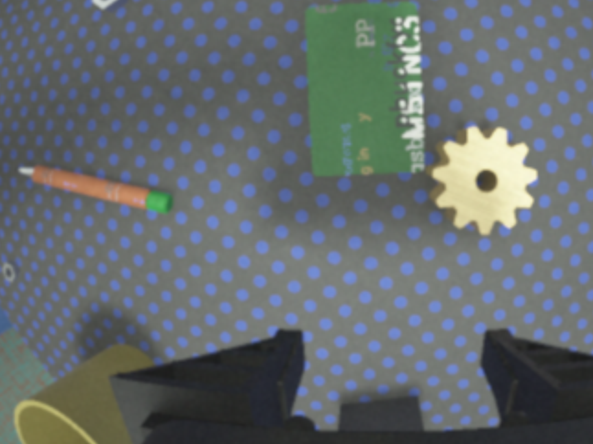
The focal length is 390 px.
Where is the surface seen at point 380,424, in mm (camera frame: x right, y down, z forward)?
(42, 109, 188)

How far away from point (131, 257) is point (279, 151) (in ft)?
0.36

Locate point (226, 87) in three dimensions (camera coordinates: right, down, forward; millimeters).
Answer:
(-37, -68, 191)

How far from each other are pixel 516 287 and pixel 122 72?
0.816ft

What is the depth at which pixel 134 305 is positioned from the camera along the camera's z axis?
0.23 meters

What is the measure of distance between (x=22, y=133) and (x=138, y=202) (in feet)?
0.38

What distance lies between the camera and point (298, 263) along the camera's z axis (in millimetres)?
202

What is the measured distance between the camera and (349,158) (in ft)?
0.61

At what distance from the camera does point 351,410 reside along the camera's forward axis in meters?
0.21

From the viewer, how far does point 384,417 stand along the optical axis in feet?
0.63

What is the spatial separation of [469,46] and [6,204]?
1.008ft

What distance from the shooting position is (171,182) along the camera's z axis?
0.676ft

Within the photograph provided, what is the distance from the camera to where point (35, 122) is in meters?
0.22

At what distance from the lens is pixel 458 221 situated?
16.1cm
